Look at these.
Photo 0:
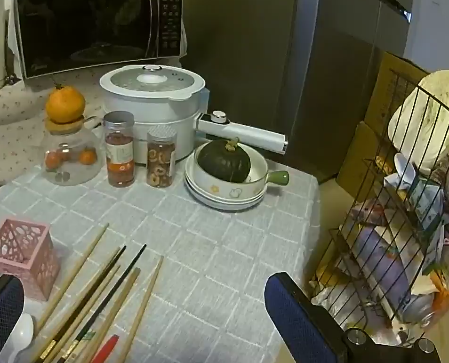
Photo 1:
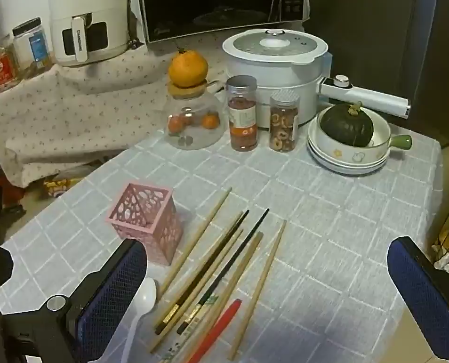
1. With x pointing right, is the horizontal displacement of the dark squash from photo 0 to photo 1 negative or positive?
Positive
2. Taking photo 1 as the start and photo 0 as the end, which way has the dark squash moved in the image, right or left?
Left
